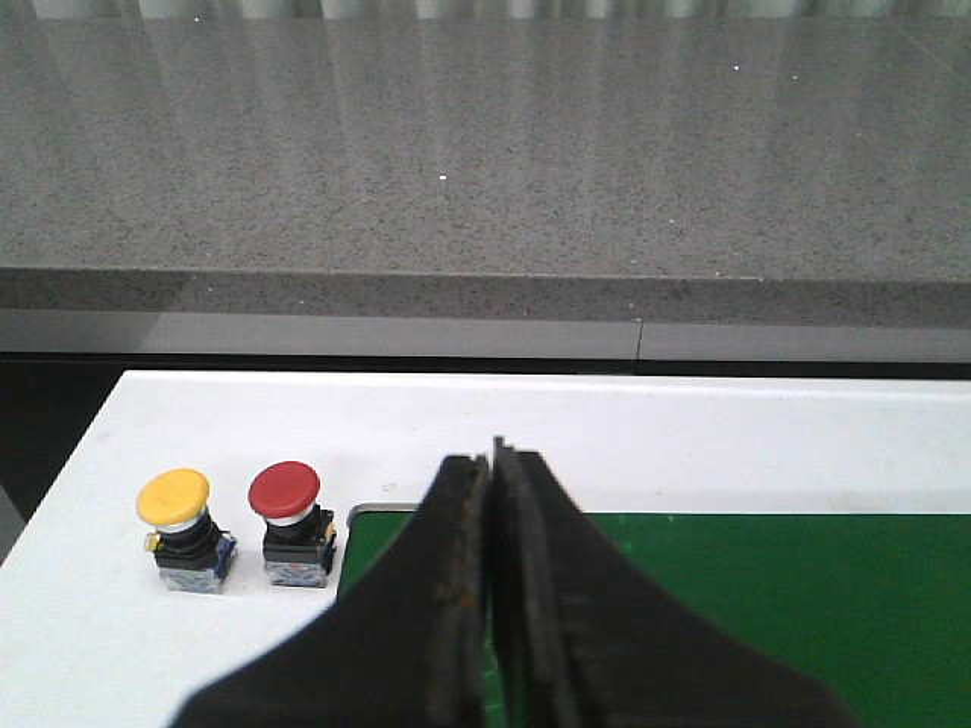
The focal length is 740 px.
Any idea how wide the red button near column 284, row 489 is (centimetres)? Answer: It measures about 3.8 cm.
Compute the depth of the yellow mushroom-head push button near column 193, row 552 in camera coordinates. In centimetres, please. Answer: It's roughly 42.9 cm from the lens.
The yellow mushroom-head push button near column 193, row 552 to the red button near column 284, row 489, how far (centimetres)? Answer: Around 6.9 cm.
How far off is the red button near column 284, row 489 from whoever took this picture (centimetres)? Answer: About 41.6 cm from the camera.
